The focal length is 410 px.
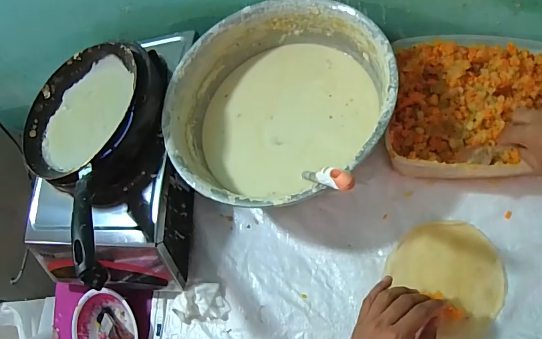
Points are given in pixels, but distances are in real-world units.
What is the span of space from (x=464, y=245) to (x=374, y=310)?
172 millimetres

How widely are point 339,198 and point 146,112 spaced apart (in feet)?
0.96

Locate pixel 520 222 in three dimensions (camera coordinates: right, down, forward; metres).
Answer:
(0.330, 0.071, 0.475)

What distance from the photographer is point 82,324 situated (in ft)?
1.94

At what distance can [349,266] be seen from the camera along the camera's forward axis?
1.720 ft

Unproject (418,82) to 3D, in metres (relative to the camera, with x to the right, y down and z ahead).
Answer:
(0.209, -0.130, 0.560)

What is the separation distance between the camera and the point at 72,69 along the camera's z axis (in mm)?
599

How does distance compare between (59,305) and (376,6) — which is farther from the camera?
(59,305)

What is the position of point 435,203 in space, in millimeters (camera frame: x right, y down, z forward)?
(220, 46, 521)

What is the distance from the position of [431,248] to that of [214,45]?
1.403ft

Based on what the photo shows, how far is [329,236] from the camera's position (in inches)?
21.72

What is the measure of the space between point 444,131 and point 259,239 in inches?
11.84

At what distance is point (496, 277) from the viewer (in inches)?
18.00

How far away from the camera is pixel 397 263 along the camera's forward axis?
504mm

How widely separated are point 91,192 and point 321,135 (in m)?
0.31

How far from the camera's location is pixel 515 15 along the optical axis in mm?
498

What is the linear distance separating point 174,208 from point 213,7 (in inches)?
12.24

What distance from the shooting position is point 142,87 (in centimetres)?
53.0

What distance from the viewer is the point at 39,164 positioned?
0.54 meters

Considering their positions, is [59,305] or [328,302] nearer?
[328,302]
